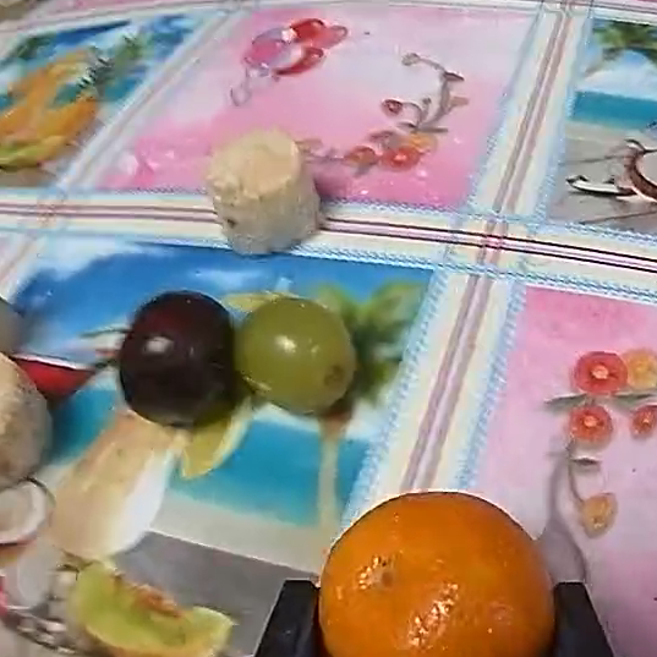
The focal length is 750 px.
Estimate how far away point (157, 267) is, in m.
0.198
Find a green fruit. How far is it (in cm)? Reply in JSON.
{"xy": [296, 349], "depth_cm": 15.2}
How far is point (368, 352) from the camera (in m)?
0.173
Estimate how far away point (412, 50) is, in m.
0.256
